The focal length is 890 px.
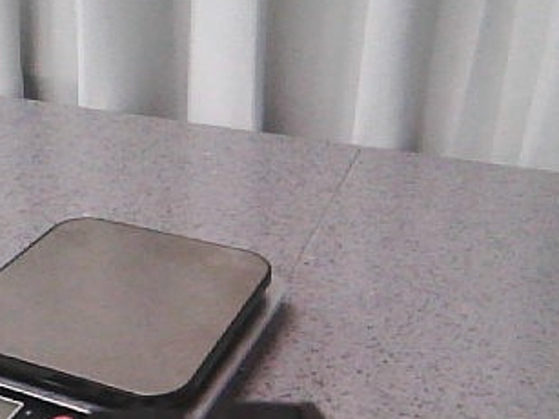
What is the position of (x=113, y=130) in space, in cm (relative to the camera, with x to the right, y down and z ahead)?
(-14.4, -6.9, 76.9)

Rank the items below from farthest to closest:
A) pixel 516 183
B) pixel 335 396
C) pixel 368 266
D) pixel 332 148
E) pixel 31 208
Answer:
pixel 332 148, pixel 516 183, pixel 31 208, pixel 368 266, pixel 335 396

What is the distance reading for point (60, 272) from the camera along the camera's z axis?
0.477 meters

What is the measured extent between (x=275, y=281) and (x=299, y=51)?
319 millimetres

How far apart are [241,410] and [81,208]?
53.9 centimetres

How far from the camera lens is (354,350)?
1.629 feet

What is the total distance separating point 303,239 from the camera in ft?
1.994

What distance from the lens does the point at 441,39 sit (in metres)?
0.743

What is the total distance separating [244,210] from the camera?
0.642 metres

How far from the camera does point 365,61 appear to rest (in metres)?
0.745

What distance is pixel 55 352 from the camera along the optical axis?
416mm

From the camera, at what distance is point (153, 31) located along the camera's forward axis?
81.6cm

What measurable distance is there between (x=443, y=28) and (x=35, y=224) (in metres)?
0.361

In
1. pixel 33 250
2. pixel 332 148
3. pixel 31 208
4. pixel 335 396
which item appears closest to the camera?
pixel 335 396

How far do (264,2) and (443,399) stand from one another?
15.80 inches

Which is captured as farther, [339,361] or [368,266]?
[368,266]

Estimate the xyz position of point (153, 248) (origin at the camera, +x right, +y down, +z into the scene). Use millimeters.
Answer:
(-72, 22, 507)

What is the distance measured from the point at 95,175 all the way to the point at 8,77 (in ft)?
0.744

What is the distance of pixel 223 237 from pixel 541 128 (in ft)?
0.935

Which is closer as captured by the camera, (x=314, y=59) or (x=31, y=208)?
(x=31, y=208)

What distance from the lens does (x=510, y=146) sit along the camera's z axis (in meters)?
0.751

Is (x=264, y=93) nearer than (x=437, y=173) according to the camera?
No

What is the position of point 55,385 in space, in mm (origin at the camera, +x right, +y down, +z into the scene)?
(-104, 82, 407)
